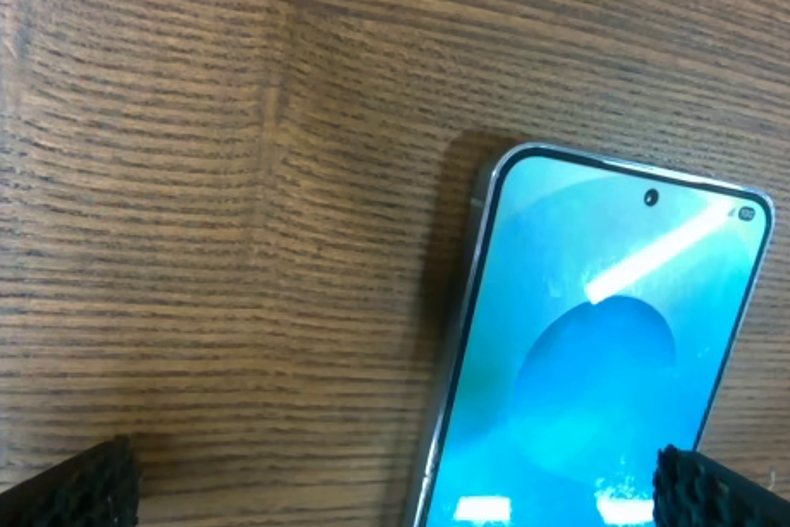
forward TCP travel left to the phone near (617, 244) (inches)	1.3
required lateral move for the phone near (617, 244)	right
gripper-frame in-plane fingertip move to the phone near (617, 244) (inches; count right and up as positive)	(1.7, 1.2)
